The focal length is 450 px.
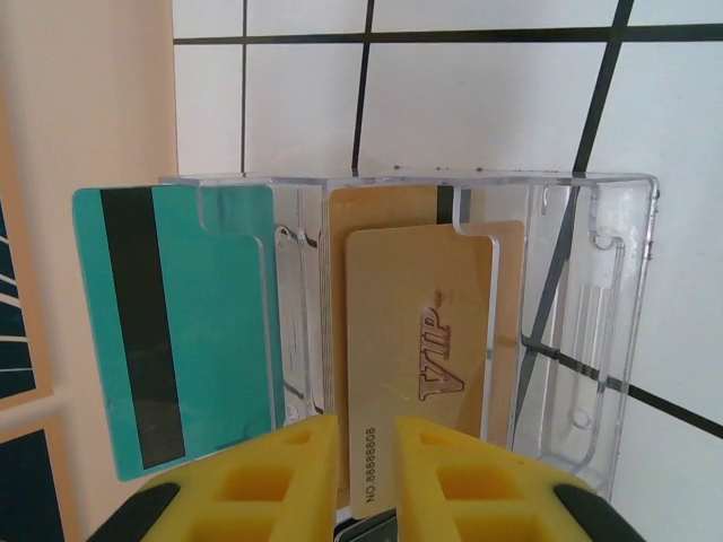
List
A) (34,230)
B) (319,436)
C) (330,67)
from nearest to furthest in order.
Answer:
(319,436) → (330,67) → (34,230)

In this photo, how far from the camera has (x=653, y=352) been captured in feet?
0.431

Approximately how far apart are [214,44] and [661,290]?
0.905 feet

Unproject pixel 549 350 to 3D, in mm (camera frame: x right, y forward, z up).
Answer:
(66, 154, -27)

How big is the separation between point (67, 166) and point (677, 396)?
38.1cm

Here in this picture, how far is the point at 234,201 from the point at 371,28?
10.9 centimetres

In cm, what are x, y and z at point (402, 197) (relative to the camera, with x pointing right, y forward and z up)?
(1.1, 11.4, 2.0)

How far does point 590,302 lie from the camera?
0.461 feet

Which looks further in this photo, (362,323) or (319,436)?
(362,323)

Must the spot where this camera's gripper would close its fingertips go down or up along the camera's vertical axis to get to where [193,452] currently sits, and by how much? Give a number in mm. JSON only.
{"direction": "down", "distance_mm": 22}

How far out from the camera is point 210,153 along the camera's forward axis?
1.002 ft

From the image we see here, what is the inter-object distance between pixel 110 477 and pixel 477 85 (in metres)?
0.481

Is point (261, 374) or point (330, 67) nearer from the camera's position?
point (261, 374)

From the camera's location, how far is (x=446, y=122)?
0.168 meters

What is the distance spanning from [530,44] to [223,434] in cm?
15.8

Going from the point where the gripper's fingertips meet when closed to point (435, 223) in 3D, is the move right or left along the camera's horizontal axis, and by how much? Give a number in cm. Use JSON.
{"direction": "right", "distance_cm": 1.9}

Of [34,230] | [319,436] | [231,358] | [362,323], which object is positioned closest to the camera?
[319,436]

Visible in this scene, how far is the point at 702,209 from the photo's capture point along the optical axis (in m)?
0.117

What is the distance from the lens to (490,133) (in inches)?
6.14

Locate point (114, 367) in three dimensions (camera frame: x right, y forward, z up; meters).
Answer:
(-0.068, 0.123, -0.026)

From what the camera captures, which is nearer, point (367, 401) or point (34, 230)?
point (367, 401)

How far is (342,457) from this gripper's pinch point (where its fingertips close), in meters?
0.036

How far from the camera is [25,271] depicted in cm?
33.0

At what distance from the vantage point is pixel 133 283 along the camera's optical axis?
0.120 meters

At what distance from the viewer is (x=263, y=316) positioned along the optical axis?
138 mm

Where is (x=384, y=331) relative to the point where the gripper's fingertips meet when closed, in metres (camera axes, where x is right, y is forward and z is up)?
(0.005, 0.025, 0.019)

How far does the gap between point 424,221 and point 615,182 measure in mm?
61
